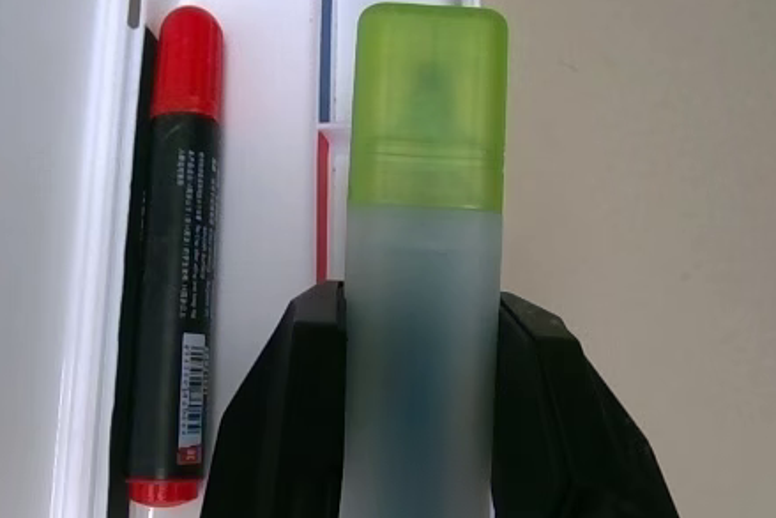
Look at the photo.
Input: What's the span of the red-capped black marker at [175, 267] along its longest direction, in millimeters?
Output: 124 millimeters.
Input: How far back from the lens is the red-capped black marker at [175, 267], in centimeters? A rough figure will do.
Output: 16 centimeters.
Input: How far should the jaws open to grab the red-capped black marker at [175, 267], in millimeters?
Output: 16 millimeters.
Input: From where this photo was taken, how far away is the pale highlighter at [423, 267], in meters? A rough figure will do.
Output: 0.11 meters.
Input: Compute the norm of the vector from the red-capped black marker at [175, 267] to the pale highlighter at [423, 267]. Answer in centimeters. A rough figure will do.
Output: 8 centimeters.
